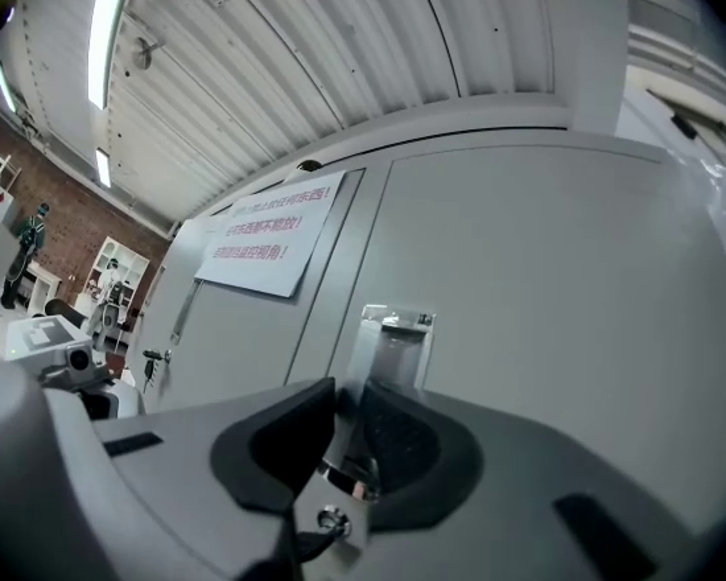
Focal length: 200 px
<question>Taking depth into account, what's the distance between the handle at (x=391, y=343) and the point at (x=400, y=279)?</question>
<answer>About 40 mm</answer>
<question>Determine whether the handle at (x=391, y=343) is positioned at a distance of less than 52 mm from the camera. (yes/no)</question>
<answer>No</answer>
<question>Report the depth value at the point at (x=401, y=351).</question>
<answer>About 115 mm</answer>
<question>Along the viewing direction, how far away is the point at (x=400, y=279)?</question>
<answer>About 123 mm</answer>
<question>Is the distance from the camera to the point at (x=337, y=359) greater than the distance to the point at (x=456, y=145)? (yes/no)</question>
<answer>No</answer>
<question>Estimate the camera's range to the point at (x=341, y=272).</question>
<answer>About 146 mm</answer>
